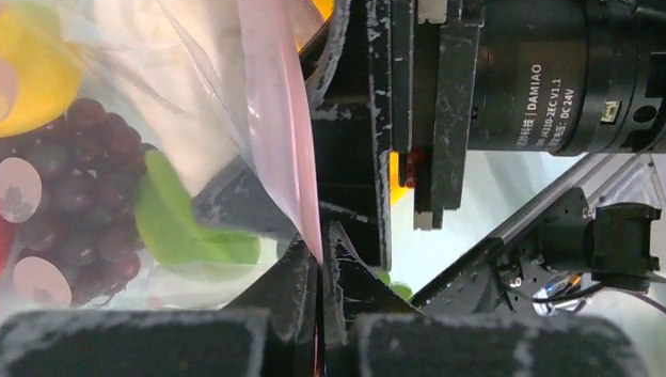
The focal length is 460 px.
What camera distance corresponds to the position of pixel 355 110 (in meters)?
0.131

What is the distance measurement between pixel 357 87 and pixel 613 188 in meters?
0.679

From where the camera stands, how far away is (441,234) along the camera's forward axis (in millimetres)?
495

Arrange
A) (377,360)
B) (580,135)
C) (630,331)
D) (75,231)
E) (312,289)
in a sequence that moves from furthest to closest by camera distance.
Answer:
(630,331) > (75,231) > (580,135) > (312,289) > (377,360)

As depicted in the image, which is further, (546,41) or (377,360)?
(546,41)

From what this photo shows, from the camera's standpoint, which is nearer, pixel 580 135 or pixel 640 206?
pixel 580 135

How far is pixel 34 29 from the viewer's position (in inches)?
12.67

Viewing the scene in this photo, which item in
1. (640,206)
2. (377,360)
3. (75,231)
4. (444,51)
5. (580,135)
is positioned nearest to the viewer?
(377,360)

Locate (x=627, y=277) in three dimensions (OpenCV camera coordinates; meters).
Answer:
(0.293, 0.088, 0.461)

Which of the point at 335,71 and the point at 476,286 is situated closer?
the point at 335,71

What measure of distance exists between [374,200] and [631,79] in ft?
0.275

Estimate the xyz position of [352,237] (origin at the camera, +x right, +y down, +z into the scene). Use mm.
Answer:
(7, 16, 155)

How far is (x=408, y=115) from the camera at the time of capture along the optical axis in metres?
0.125

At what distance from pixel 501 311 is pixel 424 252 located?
12.9cm

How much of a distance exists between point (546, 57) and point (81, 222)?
0.941ft

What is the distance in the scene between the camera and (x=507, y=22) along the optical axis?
0.447 feet

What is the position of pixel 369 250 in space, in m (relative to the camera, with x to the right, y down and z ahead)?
(0.012, 0.021, 0.156)

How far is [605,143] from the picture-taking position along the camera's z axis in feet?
0.482

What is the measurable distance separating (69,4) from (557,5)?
328 millimetres

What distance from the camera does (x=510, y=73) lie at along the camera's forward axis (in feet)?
0.450

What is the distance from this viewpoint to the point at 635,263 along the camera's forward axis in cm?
45.0

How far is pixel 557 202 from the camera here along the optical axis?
0.581m

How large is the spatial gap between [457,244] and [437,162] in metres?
0.382
